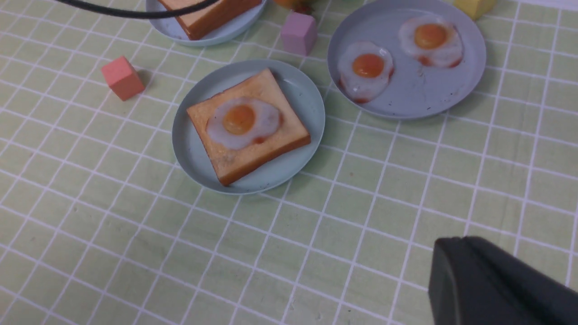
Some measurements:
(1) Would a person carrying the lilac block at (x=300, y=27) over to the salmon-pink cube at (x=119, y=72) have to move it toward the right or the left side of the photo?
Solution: left
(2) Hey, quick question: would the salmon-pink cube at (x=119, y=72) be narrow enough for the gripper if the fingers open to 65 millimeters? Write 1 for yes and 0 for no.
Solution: 1
